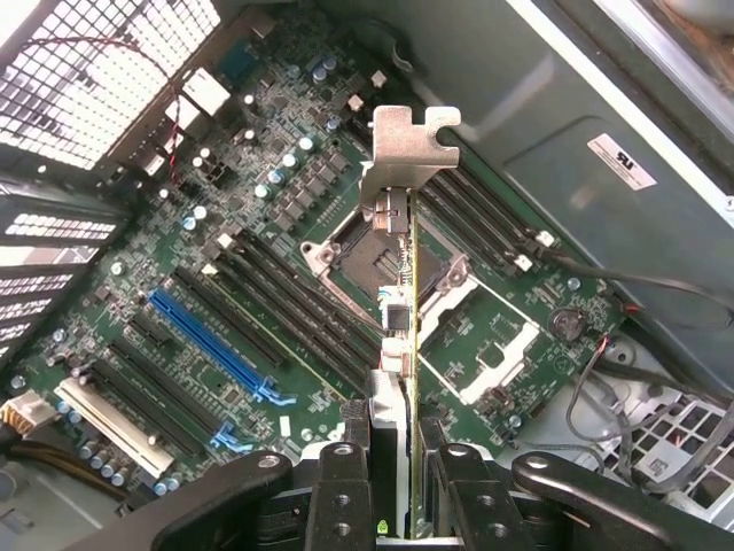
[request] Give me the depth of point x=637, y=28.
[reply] It's about 31.2 cm away.
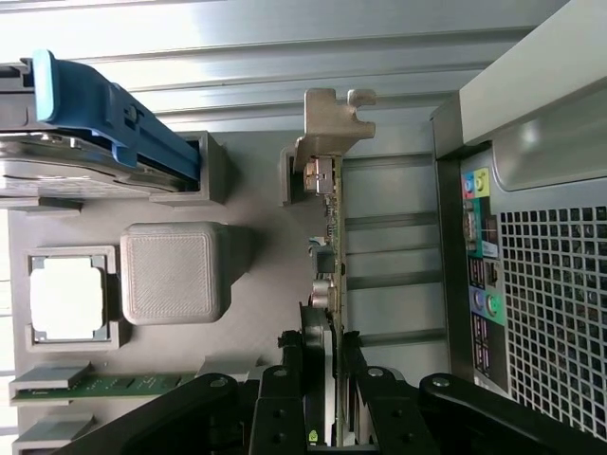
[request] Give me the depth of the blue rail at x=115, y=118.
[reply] It's about 10.5 cm away.
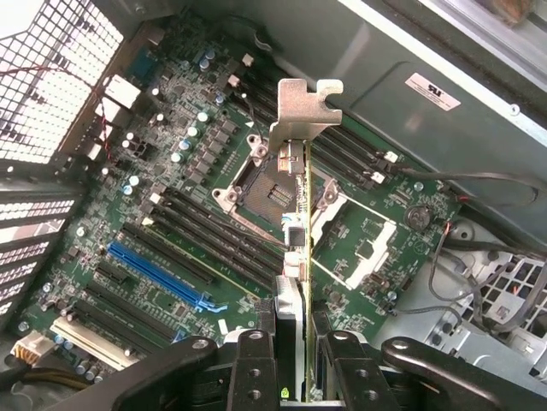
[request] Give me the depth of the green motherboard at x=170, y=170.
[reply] It's about 29.2 cm away.
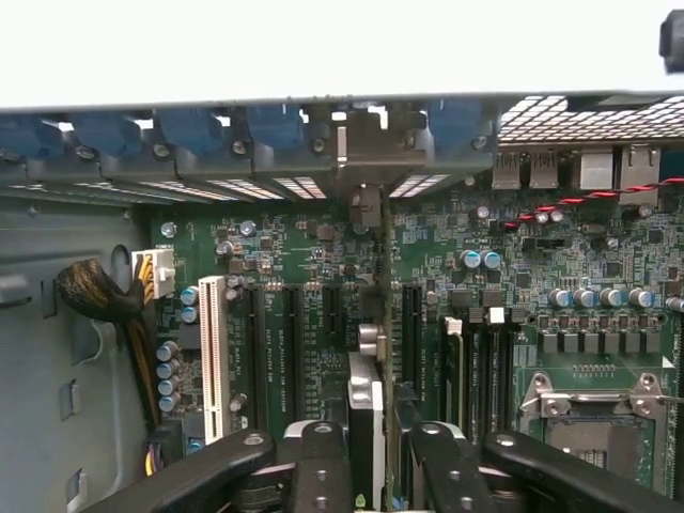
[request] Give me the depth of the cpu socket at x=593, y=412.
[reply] It's about 21.8 cm away.
